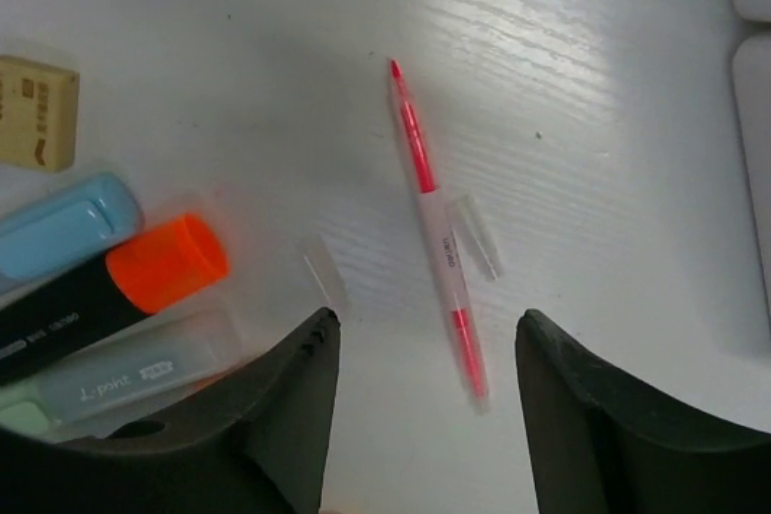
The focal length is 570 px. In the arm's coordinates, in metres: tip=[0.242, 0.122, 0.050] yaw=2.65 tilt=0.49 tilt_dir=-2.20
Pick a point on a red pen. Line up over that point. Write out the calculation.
Red pen: at (438, 232)
Where the gripper would land: (415, 234)
Gap right in the image ≈ 0.008 m
Gap up in the image ≈ 0.001 m
Image right, in the arm's axes = (cos(yaw), sin(yaw)) = (cos(2.65), sin(2.65)) = (-0.882, 0.472)
Image up, in the arm's axes = (-sin(yaw), cos(yaw)) = (-0.472, -0.882)
Move = gap right · image right + gap up · image up = 0.008 · (-0.882, 0.472) + 0.001 · (-0.472, -0.882) = (-0.008, 0.003) m
Target = tip + move = (0.242, 0.122) + (-0.008, 0.003) = (0.234, 0.125) m
Distance to move = √((-0.008)² + 0.003²) = 0.009 m
Already lined up (within 0.02 m)? 0.009 < 0.02, so yes
